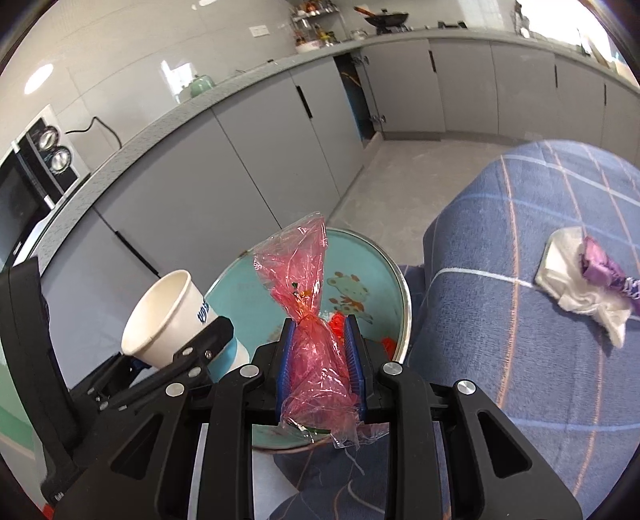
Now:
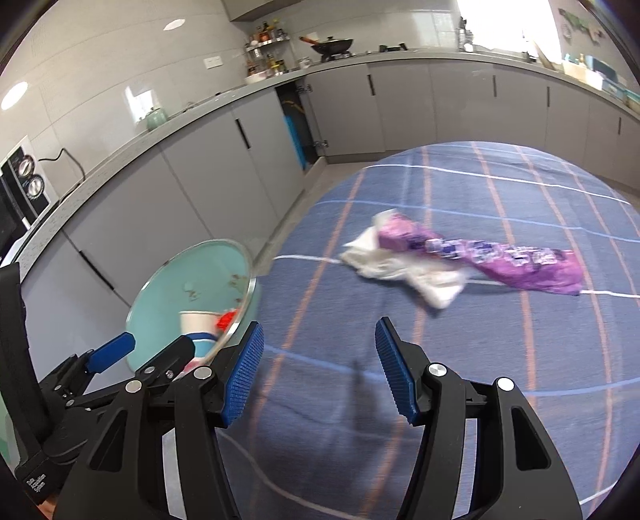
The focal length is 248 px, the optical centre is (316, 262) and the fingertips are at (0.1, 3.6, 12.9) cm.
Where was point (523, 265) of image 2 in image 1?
out of view
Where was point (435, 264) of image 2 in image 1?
[617, 300]
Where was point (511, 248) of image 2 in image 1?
out of view
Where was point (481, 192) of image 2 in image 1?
[609, 208]
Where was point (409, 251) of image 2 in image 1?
[606, 286]
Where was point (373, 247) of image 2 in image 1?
[570, 272]
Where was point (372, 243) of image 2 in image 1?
[566, 268]
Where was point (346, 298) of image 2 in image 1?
[549, 337]
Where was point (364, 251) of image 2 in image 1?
[564, 278]
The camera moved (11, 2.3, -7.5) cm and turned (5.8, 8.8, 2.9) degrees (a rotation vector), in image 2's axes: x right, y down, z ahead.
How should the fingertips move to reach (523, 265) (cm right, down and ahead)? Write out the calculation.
Same point in image 1: out of view, so can't triangulate
Depth ~ 13.7 cm
Right of the camera ~ 15.5 cm
Down from the camera ~ 0.2 cm
Offset = (right, down, depth) - fingertips = (15.5, 0.2, 13.7) - (0.1, 3.6, 12.9) = (15.4, -3.4, 0.8) cm
If I closed now, would that point be between the fingertips? no
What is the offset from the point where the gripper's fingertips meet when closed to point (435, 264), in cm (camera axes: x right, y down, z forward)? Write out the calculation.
Same point in image 1: (617, 300)
Lens distortion: too large to triangulate
Depth ~ 16.6 cm
Right of the camera ~ 8.7 cm
Down from the camera ~ 0.1 cm
Offset = (right, down, depth) - fingertips = (8.7, 0.1, 16.6) - (0.1, 3.6, 12.9) = (8.6, -3.5, 3.7) cm
If I closed now, would that point be between the fingertips? no
